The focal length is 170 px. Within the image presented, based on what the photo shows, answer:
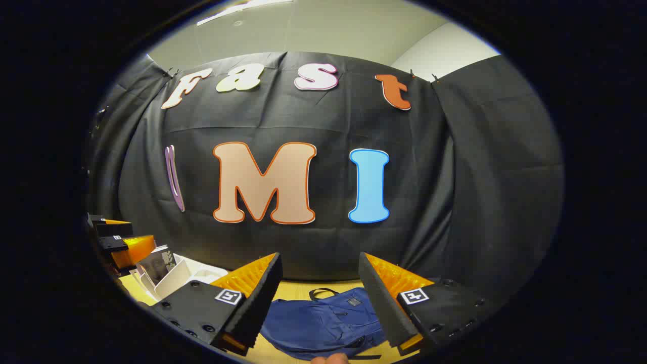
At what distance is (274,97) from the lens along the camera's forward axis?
1.531ft

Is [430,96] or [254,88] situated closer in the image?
[254,88]

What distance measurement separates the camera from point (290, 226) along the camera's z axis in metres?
0.477

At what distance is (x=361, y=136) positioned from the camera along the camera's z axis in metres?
0.512

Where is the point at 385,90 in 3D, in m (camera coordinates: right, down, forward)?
(0.265, -0.463, 0.540)

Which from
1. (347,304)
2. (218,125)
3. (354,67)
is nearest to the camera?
(347,304)

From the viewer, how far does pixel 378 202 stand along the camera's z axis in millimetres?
507

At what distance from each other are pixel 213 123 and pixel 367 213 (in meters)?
0.641

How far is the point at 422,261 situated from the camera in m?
0.549

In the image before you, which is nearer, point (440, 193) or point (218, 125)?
point (218, 125)

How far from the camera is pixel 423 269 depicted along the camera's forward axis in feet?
1.824

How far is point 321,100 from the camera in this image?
491mm

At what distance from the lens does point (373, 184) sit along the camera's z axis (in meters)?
0.508

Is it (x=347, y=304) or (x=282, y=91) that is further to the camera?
(x=282, y=91)

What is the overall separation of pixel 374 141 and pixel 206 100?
0.675 meters

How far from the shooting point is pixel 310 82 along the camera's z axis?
1.596 feet

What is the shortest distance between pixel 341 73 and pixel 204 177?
0.685 meters

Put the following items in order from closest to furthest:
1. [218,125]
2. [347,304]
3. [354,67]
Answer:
[347,304] → [218,125] → [354,67]

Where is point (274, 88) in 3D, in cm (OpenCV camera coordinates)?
(-17.5, -40.0, 46.6)

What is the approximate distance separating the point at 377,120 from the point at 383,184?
0.265m

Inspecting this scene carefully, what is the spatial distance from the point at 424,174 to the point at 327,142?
0.402 m

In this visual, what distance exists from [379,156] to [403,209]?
22.5 centimetres

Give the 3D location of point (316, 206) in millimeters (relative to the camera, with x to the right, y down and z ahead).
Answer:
(-20, 69, 486)
